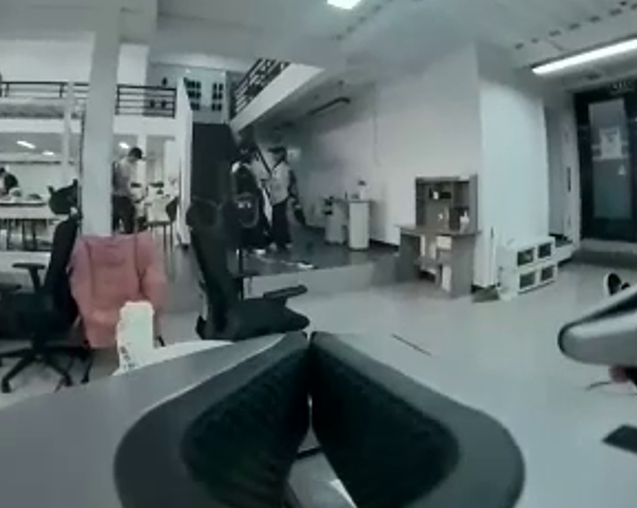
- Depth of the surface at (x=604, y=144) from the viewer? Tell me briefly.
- The range from the camera to the surface at (x=604, y=144) is 158.8 in.
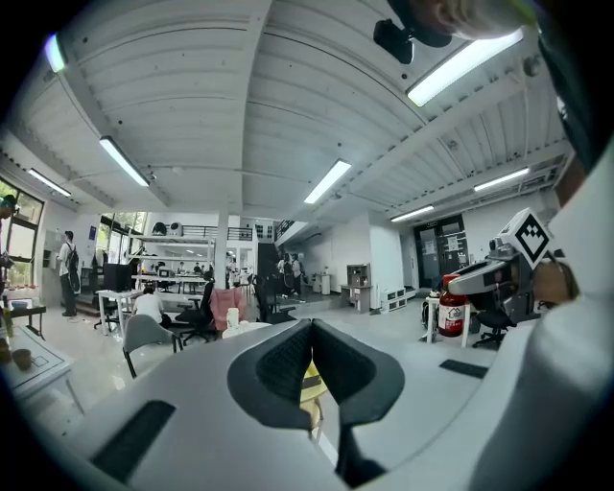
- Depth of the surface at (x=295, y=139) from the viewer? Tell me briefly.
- The range from the camera to the surface at (x=295, y=139) is 65.7 in.
